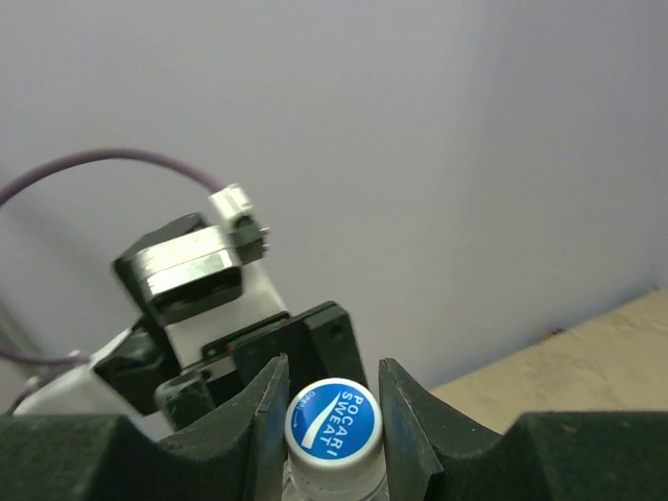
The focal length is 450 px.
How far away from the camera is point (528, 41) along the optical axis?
2.128 feet

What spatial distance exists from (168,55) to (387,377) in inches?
23.36

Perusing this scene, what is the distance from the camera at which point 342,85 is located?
633 millimetres

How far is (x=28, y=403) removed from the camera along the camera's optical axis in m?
0.424

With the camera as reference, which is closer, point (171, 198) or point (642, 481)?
point (642, 481)

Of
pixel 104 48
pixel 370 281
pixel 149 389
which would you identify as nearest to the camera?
pixel 149 389

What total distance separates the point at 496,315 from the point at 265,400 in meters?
0.807

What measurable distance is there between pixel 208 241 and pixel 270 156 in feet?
1.539

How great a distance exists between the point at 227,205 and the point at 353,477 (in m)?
0.152

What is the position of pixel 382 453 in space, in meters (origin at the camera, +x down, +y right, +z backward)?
(0.052, 0.012, -0.115)

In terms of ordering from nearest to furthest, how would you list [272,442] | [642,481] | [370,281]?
[642,481], [272,442], [370,281]

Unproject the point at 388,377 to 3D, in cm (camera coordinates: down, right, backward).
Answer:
(3.2, 1.4, -11.4)

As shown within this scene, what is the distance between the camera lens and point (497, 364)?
829mm

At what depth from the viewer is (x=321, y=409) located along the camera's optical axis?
0.383 feet

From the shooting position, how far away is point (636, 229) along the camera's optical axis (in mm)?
807

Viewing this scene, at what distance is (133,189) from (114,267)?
14.62 inches

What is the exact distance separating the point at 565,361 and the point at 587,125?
0.401m

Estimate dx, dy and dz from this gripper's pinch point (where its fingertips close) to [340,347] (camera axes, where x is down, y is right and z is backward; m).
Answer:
(0.012, 0.003, -0.086)

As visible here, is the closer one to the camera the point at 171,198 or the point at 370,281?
the point at 171,198

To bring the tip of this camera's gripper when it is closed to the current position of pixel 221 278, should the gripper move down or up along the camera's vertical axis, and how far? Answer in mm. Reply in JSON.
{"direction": "up", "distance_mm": 25}

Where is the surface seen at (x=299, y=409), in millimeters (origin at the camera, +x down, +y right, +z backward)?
(41, -9, -118)

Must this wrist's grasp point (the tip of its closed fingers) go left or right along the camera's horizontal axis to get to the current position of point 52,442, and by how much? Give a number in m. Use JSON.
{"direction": "left", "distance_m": 0.021}

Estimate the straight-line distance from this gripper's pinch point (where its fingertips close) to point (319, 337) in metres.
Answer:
0.082

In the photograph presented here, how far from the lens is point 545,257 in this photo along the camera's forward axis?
80.0cm

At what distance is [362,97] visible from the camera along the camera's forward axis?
645mm

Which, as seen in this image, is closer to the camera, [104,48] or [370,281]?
[104,48]

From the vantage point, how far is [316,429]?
11.3 cm
